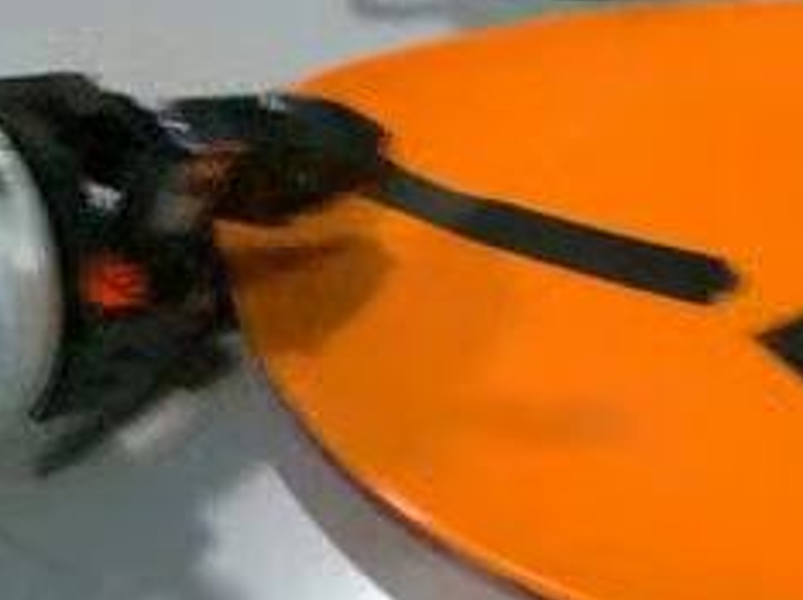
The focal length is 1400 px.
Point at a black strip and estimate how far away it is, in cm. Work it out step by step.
Pixel: (691, 276)
Edges: (373, 186), (733, 289)
Apparent span = √((733 - 373)² + (289 - 186)²) = 374 px
True span ≈ 8.5 cm
Distance from the camera = focal length · true span / apparent span = 1400 · 8.5 / 374 = 31.8 cm
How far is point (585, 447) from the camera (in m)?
0.278
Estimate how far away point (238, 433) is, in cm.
28.9
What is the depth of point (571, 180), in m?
0.342
